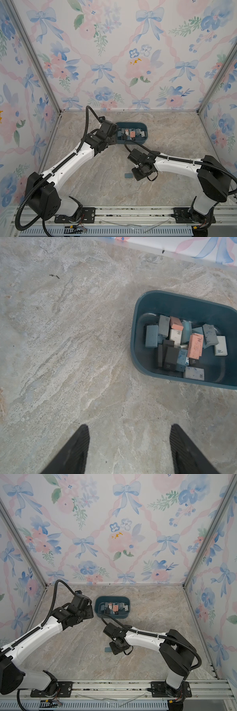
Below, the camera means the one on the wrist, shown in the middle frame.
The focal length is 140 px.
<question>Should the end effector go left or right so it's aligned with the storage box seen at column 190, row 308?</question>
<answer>Right.</answer>
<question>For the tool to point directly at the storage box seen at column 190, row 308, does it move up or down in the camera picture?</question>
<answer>Up.</answer>
